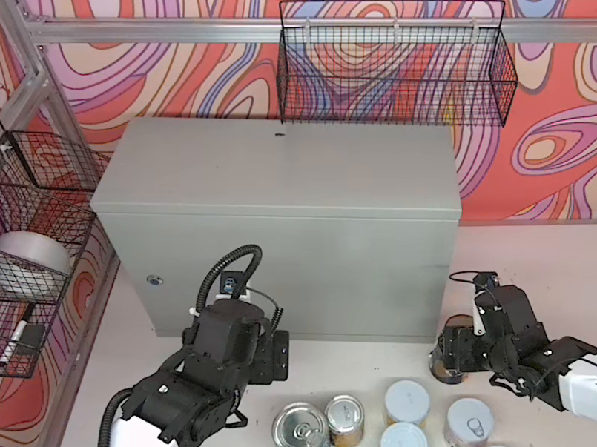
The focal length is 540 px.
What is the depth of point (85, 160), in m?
1.07
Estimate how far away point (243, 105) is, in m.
1.06
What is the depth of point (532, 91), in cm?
105.1
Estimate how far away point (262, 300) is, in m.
0.66
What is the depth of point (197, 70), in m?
1.00
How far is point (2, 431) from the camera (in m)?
0.86
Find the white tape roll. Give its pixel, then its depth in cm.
(20, 262), 70.4 cm
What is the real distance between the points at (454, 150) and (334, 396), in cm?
58.9
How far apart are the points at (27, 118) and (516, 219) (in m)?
1.01
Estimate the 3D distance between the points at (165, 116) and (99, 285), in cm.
39.8
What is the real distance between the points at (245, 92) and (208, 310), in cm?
61.2
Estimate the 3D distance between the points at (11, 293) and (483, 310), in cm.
64.6
